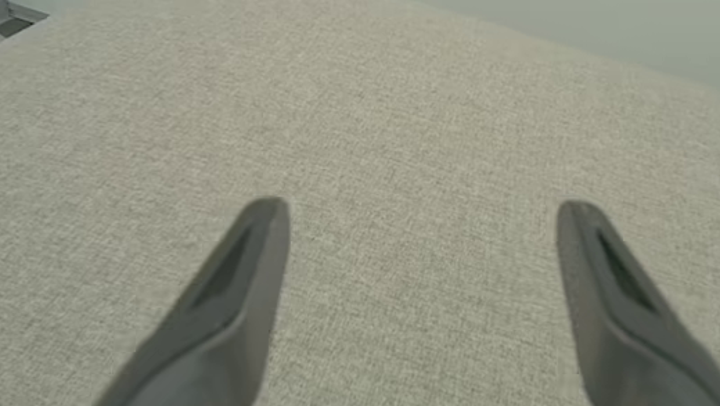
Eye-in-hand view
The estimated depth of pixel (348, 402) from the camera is 20.9 cm.
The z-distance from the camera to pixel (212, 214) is 26.4 cm.
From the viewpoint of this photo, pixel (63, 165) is 27.9 cm away.
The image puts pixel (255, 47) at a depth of 37.4 cm.
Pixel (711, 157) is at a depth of 34.1 cm.
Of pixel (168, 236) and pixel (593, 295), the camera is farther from pixel (168, 236).
